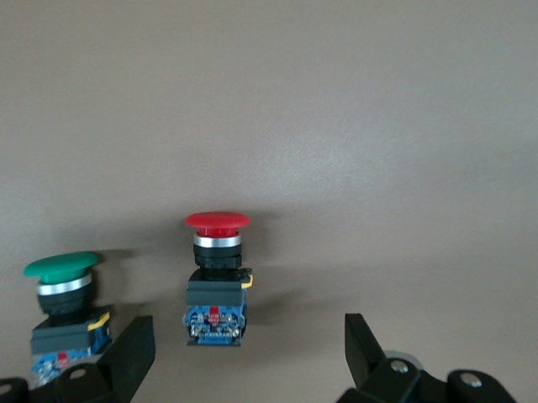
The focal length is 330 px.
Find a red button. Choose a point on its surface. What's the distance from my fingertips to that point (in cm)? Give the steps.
Where the fingertips would meet: pixel (249, 321), depth ≈ 16.4 cm
Red button: pixel (213, 224), depth ≈ 19.4 cm
Ahead = object depth - fingertip depth = 19.4 - 16.4 = 3.0 cm
Right of the fingertips ≈ -2.3 cm
Down from the fingertips ≈ -4.7 cm
Distance = √(ahead² + right² + down²) = √(3.0² + (-2.3)² + (-4.7)²) = 6.0 cm
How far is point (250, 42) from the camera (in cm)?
21.8
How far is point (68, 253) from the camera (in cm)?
21.8
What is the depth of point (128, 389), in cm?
12.2
